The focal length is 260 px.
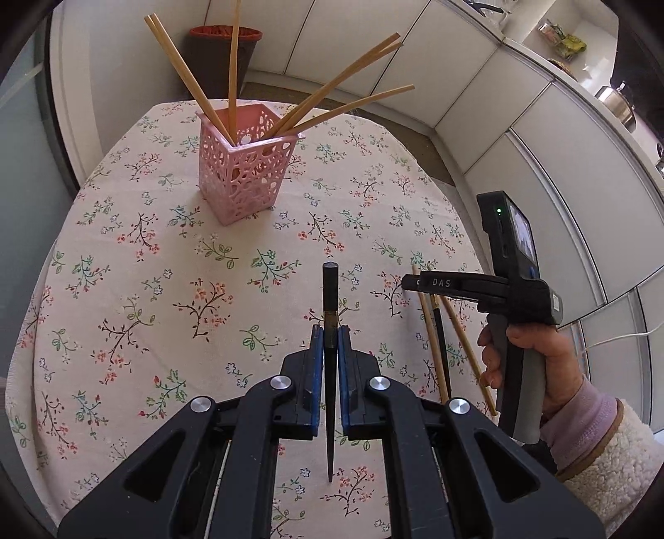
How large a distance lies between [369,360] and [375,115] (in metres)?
1.299

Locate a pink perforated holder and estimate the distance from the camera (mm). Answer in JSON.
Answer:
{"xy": [245, 183], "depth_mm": 218}

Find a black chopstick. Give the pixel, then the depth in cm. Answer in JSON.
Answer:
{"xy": [330, 290], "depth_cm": 11.5}

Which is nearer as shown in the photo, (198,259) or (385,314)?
(198,259)

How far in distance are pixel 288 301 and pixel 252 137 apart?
183 mm

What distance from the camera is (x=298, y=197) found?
12.06 inches

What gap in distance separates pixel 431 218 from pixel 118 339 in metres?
0.445

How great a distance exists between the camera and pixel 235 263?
237 millimetres

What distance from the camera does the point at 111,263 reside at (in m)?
0.182

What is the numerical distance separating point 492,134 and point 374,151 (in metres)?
0.781

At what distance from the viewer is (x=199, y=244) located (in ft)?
0.755

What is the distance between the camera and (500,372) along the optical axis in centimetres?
17.5

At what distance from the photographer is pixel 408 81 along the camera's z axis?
0.902 meters

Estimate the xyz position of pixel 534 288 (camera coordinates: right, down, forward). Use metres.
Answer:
(0.145, 0.012, 0.141)

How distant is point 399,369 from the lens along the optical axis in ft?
0.821

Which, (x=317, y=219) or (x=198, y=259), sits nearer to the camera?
(x=198, y=259)

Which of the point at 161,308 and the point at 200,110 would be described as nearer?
the point at 161,308

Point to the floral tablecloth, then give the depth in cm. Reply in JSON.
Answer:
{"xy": [166, 290], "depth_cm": 19.8}

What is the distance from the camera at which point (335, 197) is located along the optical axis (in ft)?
1.086

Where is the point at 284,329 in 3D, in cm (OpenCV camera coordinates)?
(-4.4, 5.3, 22.7)
